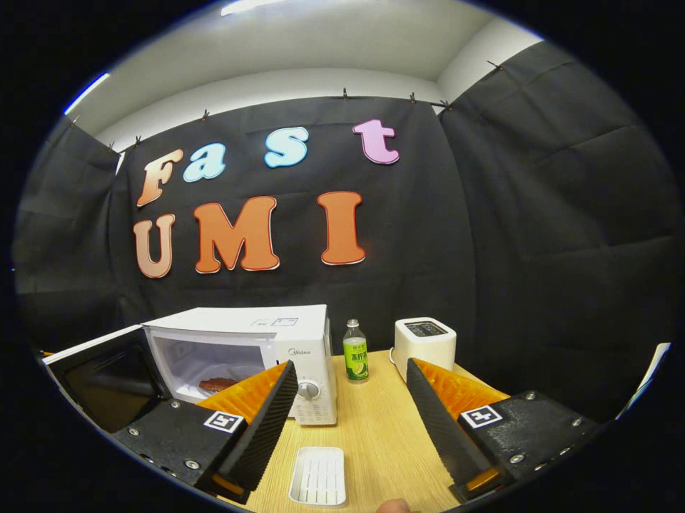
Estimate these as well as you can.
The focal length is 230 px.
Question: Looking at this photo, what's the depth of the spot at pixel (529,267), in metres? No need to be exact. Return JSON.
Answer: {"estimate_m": 0.63}

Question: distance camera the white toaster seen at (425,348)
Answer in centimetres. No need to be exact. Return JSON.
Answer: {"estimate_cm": 47}

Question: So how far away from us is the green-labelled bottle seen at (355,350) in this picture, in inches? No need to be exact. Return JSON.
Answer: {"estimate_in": 22}

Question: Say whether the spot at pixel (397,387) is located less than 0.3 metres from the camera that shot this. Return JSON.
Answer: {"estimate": false}

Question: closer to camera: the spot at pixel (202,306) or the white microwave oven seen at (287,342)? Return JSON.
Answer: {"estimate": "white microwave oven seen at (287,342)"}

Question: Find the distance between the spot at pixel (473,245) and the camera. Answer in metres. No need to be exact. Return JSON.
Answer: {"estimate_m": 0.94}

